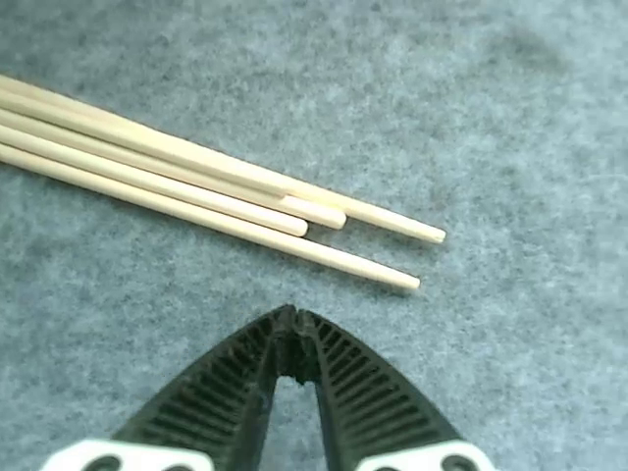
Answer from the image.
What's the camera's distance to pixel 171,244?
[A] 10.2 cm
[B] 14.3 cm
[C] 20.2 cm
B
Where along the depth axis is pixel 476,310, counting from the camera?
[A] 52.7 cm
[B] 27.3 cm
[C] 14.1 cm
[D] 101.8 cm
C
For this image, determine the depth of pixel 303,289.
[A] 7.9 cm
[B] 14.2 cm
B
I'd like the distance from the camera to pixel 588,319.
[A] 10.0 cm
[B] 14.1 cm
B
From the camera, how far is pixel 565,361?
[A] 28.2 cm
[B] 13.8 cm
B
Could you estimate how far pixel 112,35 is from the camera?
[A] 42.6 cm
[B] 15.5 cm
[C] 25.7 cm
B
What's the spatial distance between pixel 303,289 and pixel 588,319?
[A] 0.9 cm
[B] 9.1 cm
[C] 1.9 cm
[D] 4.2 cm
B
